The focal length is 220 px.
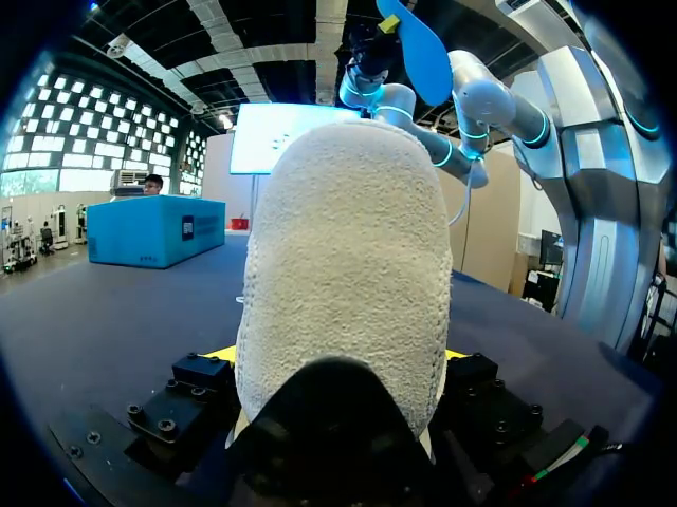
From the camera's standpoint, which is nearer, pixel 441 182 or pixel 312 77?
pixel 441 182

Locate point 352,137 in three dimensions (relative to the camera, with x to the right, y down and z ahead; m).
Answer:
(0.005, -0.039, 0.064)

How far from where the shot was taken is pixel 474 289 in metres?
0.346

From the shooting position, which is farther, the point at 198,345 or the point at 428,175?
the point at 198,345

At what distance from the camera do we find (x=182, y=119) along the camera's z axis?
14.253 feet

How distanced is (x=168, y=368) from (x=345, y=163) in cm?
16.8

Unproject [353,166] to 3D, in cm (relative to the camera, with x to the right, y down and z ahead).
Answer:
(0.5, -2.7, 6.2)

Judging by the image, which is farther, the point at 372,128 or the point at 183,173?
the point at 183,173

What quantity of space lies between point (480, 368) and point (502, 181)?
299.5 centimetres

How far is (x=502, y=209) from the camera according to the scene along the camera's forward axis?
2144 mm

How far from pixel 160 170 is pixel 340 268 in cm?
679.4

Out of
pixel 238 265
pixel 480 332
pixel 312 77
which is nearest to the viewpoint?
pixel 480 332

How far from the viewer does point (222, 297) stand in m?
0.254

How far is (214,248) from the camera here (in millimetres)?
579

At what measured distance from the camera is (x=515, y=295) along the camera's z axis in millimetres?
2185

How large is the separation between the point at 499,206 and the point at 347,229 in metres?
2.939

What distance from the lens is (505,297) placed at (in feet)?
1.011

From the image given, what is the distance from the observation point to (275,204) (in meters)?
0.065

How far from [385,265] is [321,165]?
3.5cm

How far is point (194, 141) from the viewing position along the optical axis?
4.795 m

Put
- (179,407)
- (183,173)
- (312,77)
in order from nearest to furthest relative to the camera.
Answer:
1. (179,407)
2. (312,77)
3. (183,173)

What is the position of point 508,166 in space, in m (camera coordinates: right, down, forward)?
(2.155, -1.162, 2.015)

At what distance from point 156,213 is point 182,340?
30.3cm
